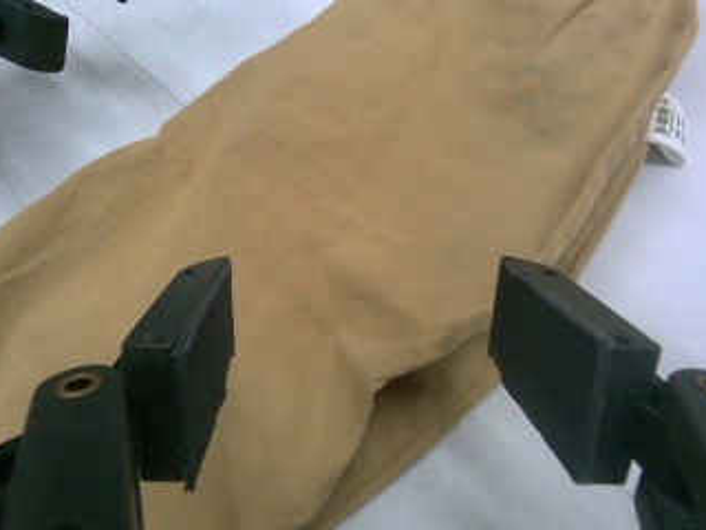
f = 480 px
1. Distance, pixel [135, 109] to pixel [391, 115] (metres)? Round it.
~0.14 metres
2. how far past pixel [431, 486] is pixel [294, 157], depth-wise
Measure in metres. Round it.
~0.05 metres
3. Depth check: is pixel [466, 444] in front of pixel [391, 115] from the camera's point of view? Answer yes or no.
Yes
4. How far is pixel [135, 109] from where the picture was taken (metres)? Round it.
~0.24 metres
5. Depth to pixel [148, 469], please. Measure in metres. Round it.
~0.07 metres
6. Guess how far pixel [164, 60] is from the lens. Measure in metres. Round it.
~0.26 metres
